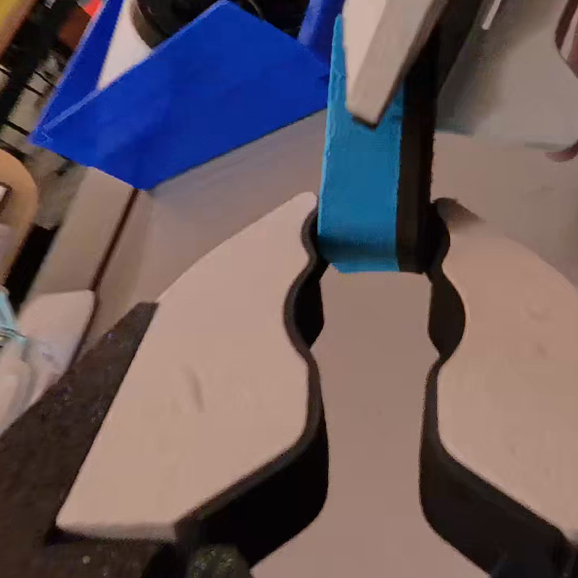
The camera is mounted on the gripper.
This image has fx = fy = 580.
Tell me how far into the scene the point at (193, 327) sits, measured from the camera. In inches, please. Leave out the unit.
3.6
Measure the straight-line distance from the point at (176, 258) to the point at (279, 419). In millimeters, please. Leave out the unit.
402
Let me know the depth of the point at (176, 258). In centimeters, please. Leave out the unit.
46.8
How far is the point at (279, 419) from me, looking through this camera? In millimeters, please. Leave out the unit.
77
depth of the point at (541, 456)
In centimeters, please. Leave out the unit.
6.7
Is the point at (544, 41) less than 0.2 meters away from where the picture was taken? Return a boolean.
true
